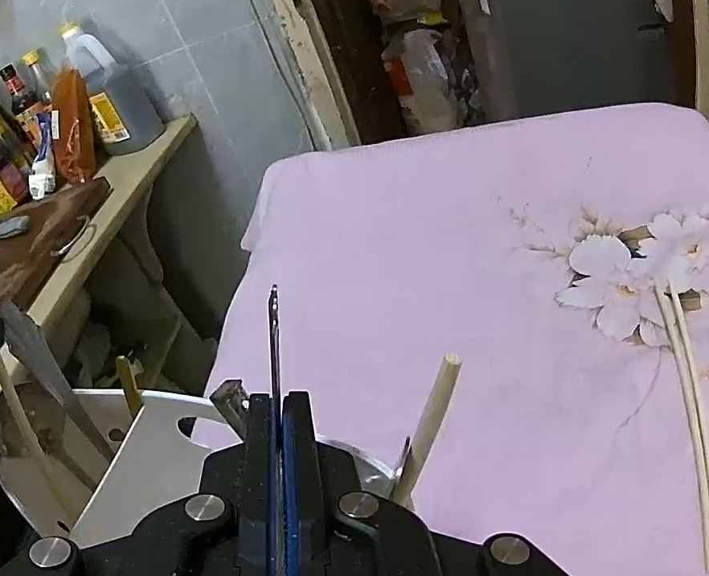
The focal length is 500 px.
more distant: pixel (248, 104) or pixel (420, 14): pixel (420, 14)
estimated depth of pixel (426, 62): 59.8 inches
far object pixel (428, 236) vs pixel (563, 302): pixel (428, 236)
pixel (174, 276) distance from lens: 42.2 inches
